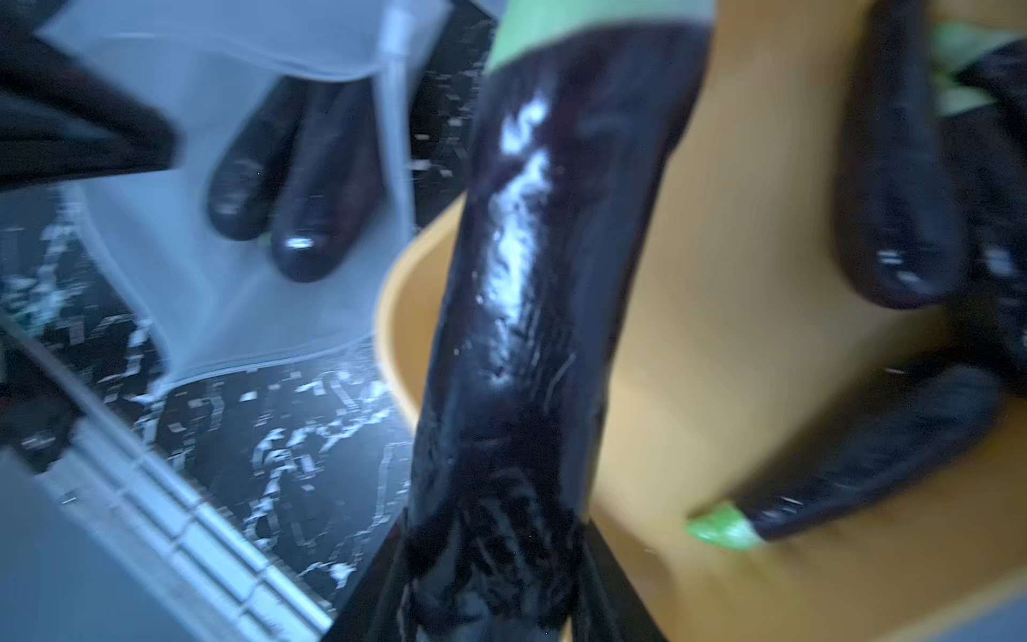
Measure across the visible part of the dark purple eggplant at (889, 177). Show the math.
Actual size ≈ 12.6 cm
Endpoints: (863, 32), (913, 308)
Size in the image = √((913 - 863)² + (308 - 32)²) = 280 px
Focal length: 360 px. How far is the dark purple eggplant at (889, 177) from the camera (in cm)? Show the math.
Distance from the camera = focal length × actual size / size in the image = 360 × 12.6 / 280 = 16.2 cm
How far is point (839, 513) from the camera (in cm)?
17.6
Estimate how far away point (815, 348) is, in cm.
20.1
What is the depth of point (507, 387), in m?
0.063
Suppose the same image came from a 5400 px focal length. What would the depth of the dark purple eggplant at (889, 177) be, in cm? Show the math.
Distance from the camera = focal length × actual size / size in the image = 5400 × 12.6 / 280 = 243.0 cm
